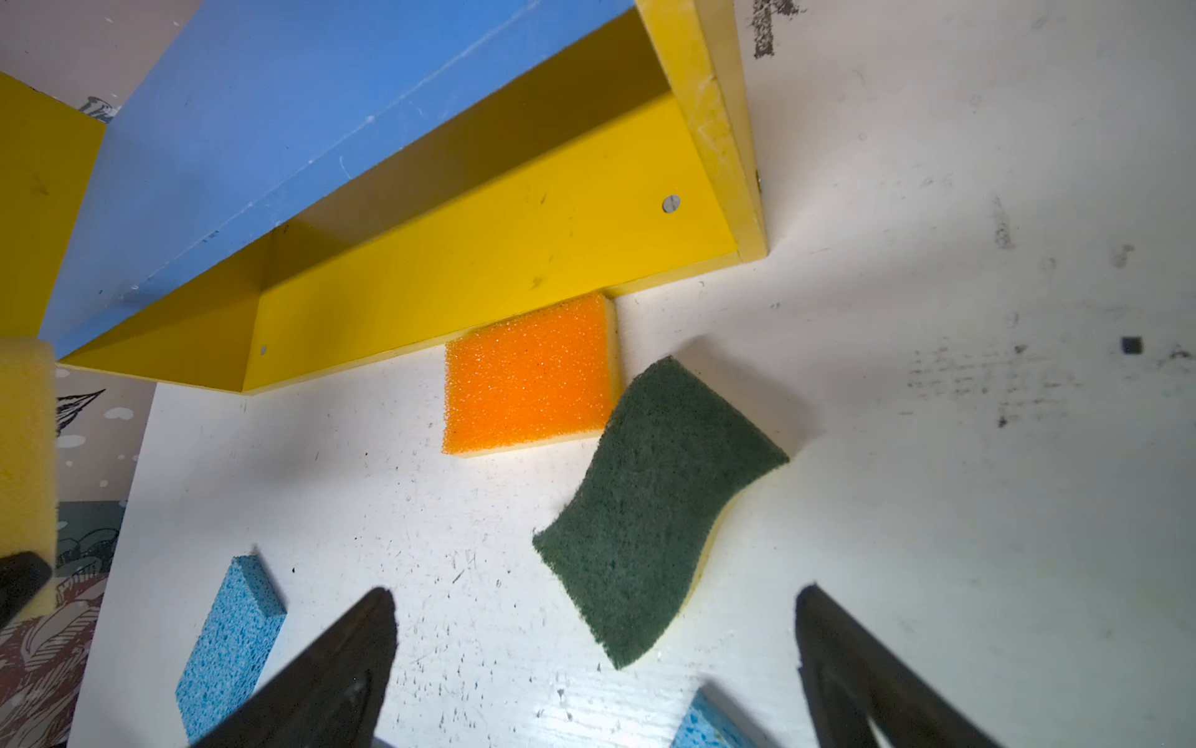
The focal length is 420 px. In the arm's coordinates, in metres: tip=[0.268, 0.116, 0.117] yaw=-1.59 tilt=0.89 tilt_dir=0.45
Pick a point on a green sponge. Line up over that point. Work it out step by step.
Green sponge: pixel (653, 505)
Spot straight below the gripper: (716, 562)
Offset right in the image: about -0.020 m
Offset up in the image: about 0.023 m
Image right, in the arm's axes = (cos(yaw), sin(yaw)) = (cos(-1.59), sin(-1.59)) = (-0.019, -1.000)
Image up, in the arm's axes = (-sin(yaw), cos(yaw)) = (1.000, -0.019)
Move = offset right * image right + offset up * image up = -0.020 * (-0.019, -1.000) + 0.023 * (1.000, -0.019) = (0.023, 0.020) m
Goal = tip + move = (0.268, 0.116) + (0.023, 0.020) = (0.291, 0.136) m
Distance to move = sqrt(0.023^2 + 0.020^2) = 0.030 m
Lined up already (within 0.02 m)? 0.030 >= 0.02, so no
